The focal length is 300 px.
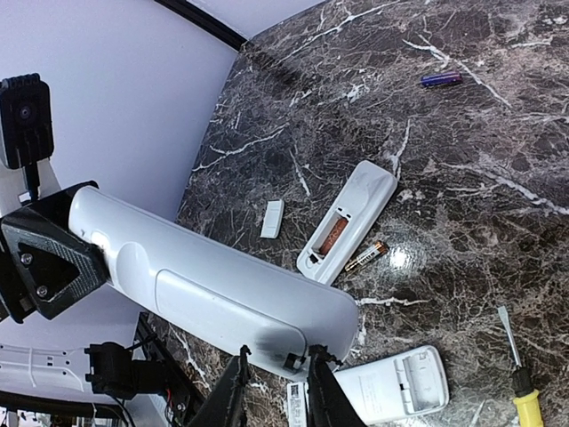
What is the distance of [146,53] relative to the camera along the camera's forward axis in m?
0.582

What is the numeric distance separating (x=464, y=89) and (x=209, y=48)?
62.9 centimetres

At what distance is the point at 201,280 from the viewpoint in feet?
0.345

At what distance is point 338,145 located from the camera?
1.138 ft

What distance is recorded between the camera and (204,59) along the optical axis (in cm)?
67.0

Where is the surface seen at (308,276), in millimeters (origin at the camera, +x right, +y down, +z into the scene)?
(32, 62, 299)

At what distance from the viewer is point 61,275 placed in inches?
5.76

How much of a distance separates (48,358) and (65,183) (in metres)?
0.337

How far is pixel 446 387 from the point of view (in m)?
0.178

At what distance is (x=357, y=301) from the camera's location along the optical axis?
0.888 ft

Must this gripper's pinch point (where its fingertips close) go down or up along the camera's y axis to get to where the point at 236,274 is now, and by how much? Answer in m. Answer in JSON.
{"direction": "up", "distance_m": 0.031}

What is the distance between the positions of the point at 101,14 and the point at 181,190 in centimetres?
46.0

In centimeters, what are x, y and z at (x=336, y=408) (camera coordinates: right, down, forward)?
(1.5, 4.7, 6.2)

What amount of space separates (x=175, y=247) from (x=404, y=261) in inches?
8.10

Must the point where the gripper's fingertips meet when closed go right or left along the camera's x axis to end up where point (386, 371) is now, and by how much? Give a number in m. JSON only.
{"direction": "right", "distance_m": 0.087}

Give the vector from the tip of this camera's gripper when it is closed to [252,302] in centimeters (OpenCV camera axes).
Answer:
(-0.9, -2.2, 0.7)

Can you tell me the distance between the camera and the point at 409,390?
0.192 metres

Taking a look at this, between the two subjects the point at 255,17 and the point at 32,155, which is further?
the point at 255,17

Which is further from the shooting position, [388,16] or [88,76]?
[88,76]

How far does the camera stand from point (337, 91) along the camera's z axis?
0.375m

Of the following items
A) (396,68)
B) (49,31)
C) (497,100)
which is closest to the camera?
(497,100)

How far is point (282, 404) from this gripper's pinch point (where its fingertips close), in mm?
253

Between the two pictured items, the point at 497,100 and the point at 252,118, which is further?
the point at 252,118

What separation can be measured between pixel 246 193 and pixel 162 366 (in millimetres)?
338

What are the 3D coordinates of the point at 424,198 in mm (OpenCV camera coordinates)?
(132, -14, 250)

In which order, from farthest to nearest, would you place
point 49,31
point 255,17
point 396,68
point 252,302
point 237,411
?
point 255,17 → point 49,31 → point 396,68 → point 252,302 → point 237,411

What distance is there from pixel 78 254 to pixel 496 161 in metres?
0.293
